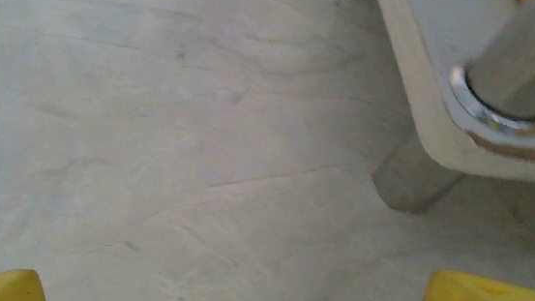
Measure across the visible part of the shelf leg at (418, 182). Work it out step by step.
Real span ≈ 2.5 cm
Opposite edges: (391, 154), (436, 200)
Apparent span = √((436 - 391)² + (200 - 154)²) = 64 px
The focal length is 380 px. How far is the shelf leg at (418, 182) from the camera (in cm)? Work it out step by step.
Depth = focal length · real span / apparent span = 380 · 2.5 / 64 = 14.8 cm
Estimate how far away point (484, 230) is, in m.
0.17
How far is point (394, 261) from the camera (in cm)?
15.2
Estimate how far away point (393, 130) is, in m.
0.19
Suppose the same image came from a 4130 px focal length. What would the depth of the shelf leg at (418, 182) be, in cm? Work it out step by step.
Depth = focal length · real span / apparent span = 4130 · 2.5 / 64 = 161.3 cm
